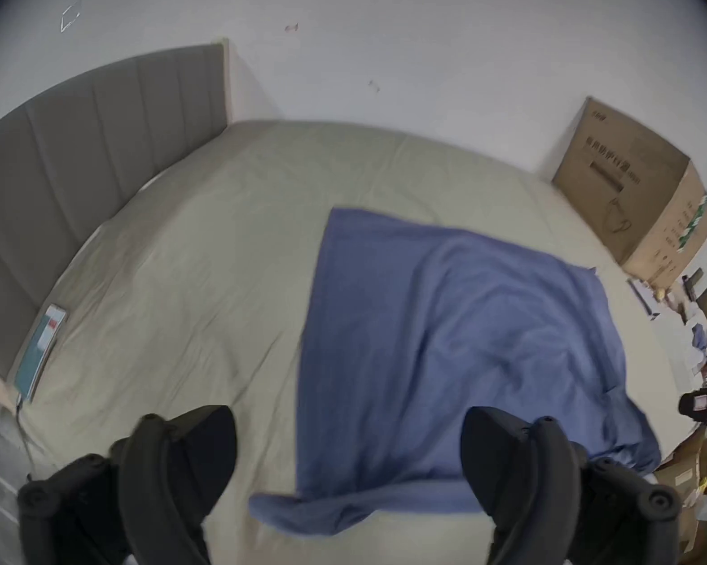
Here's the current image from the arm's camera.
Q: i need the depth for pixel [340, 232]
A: ~15.8 inches
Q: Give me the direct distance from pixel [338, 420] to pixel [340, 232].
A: ~11.0 inches
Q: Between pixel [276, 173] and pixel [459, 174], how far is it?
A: ~19.7 inches
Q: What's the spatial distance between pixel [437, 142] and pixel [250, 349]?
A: ~38.3 inches
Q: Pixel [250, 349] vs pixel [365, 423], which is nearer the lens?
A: pixel [365, 423]
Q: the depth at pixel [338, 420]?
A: ~8.7 inches
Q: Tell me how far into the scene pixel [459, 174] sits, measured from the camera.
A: ~25.9 inches
